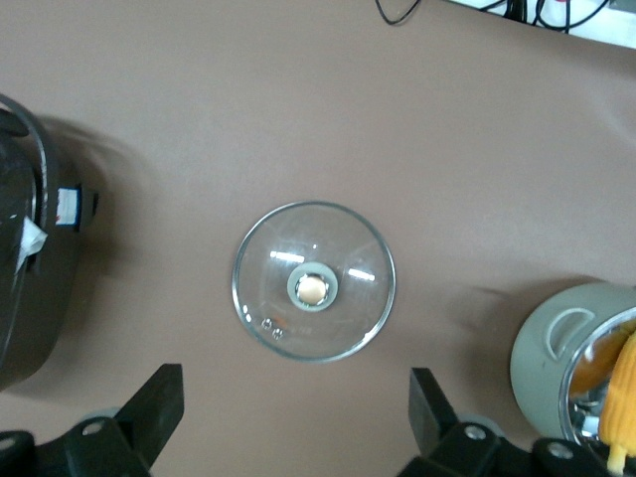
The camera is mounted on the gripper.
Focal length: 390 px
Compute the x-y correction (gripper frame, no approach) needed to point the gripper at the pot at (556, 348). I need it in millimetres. It's 301 millimetres right and 95 millimetres down in the gripper's frame.
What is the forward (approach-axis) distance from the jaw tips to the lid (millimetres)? It's 365 millimetres.
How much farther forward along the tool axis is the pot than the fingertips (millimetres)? 301 millimetres from the fingertips.
